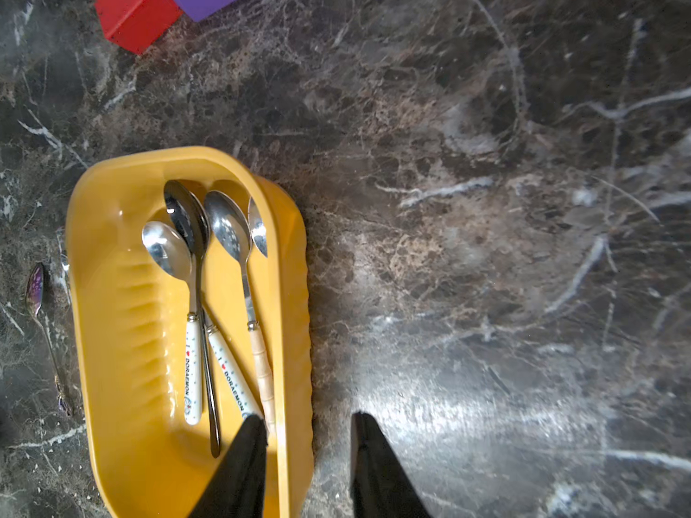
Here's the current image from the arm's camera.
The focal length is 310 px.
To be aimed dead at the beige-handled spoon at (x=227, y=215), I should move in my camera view up.
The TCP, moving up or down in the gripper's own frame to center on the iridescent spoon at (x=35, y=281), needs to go 94 millimetres down.
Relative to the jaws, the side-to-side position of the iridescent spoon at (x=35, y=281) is 294 millimetres to the left.
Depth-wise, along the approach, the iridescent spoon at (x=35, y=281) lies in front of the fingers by 222 millimetres.
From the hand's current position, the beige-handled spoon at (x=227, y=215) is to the left.
